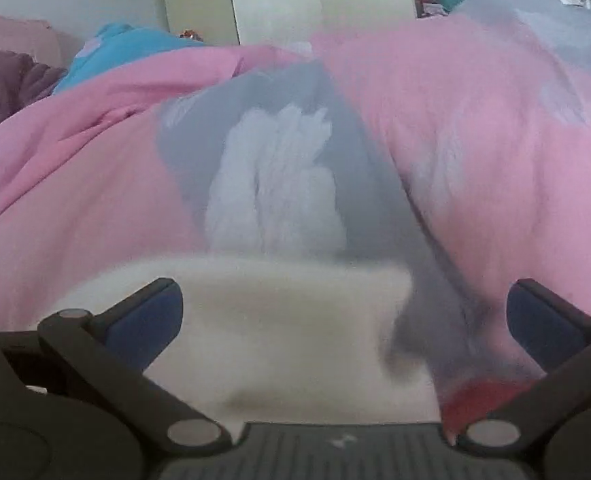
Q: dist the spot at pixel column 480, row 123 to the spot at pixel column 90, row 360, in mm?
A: 251 millimetres
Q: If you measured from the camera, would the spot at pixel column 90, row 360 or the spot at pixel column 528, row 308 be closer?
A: the spot at pixel column 90, row 360
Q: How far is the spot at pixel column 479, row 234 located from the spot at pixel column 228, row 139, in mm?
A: 173 millimetres
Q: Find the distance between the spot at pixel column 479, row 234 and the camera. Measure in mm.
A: 263 millimetres
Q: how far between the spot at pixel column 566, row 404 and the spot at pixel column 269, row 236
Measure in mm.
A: 248 millimetres
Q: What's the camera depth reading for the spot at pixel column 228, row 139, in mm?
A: 333 millimetres
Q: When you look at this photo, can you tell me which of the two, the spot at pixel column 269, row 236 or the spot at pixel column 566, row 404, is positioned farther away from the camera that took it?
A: the spot at pixel column 269, row 236
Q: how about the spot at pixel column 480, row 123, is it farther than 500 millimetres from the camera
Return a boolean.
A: false
